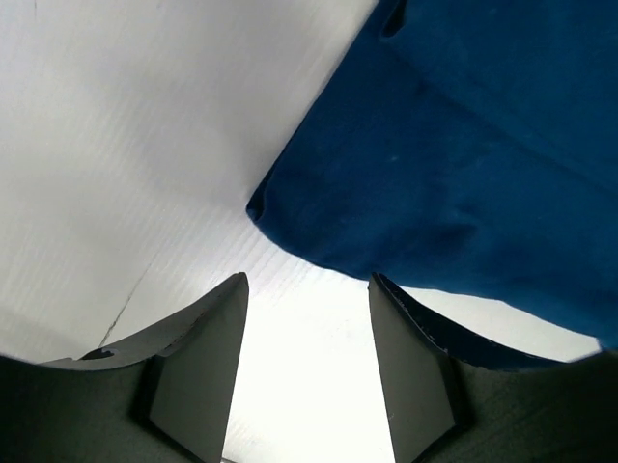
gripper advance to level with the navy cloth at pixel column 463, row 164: 4.8 centimetres.
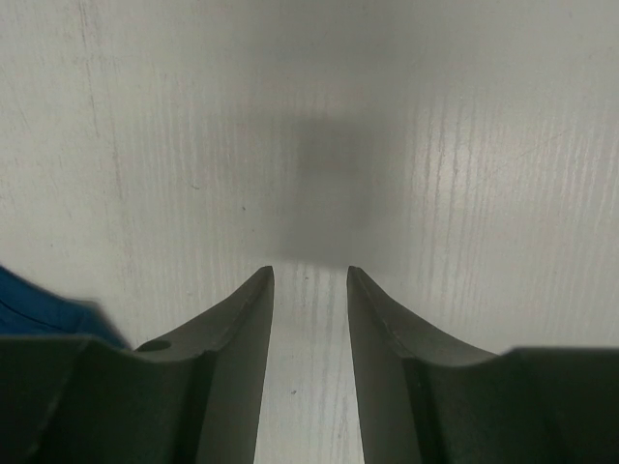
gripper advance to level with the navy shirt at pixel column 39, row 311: 1.7 centimetres.
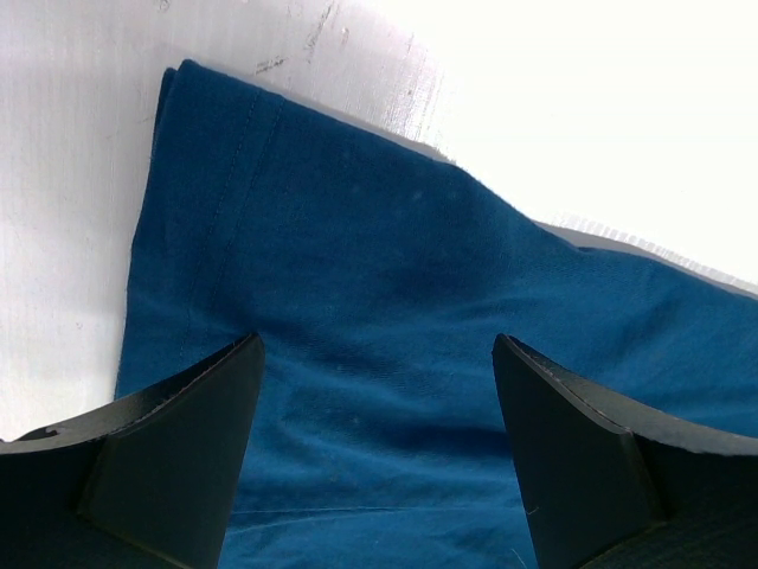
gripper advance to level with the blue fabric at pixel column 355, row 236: 2.6 centimetres.
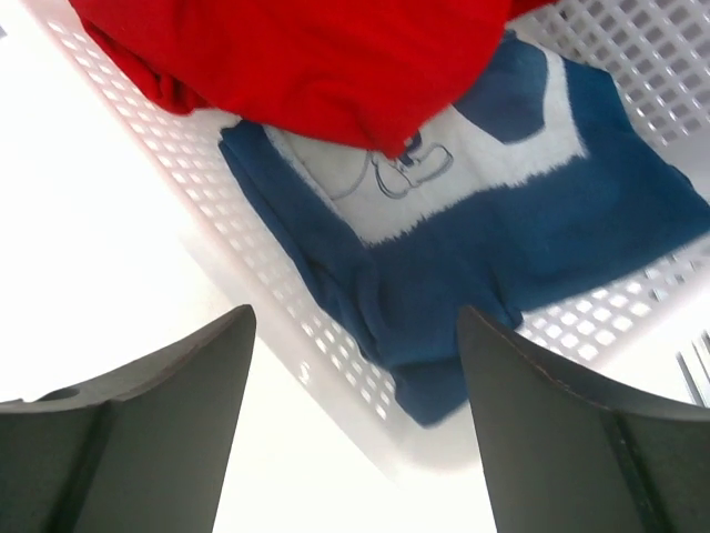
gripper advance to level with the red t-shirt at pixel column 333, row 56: 15.7 centimetres.
